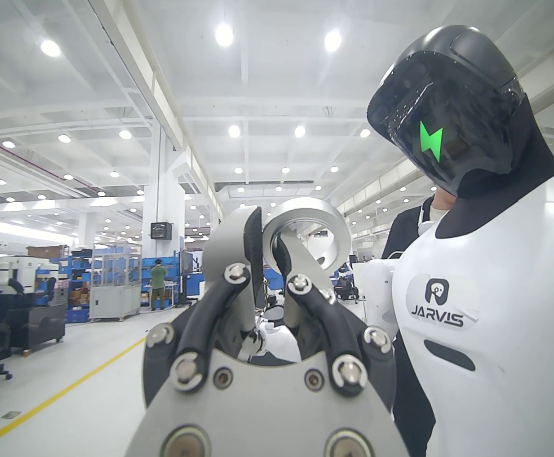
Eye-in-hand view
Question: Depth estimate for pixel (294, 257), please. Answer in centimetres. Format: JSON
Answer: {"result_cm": 10.7}

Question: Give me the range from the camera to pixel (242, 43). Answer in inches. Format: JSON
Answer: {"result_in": 144.1}

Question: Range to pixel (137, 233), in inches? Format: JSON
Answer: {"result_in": 292.8}

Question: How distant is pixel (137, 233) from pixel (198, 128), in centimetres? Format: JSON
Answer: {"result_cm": 448.7}

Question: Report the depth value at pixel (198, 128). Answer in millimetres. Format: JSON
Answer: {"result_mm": 5621}

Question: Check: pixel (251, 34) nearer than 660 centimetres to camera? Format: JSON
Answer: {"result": true}

